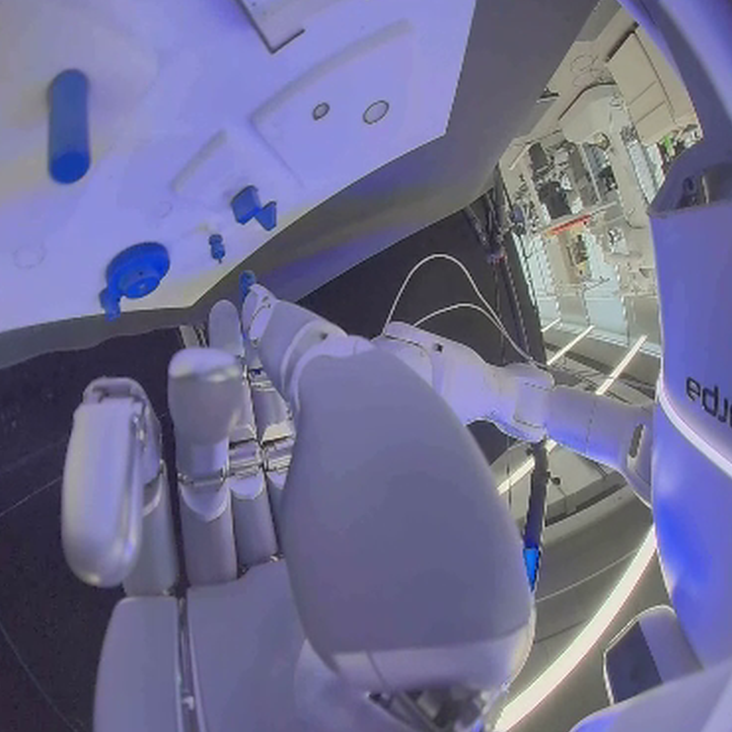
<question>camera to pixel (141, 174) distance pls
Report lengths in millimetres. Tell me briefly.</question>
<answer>Seen from the camera, pixel (141, 174) lies at a depth of 115mm.</answer>
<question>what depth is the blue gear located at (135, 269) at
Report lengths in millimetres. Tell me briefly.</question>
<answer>The blue gear located at (135, 269) lies at roughly 169mm from the camera.</answer>
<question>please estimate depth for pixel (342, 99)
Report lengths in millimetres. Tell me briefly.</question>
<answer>From where the picture was taken, pixel (342, 99) is about 157mm away.</answer>
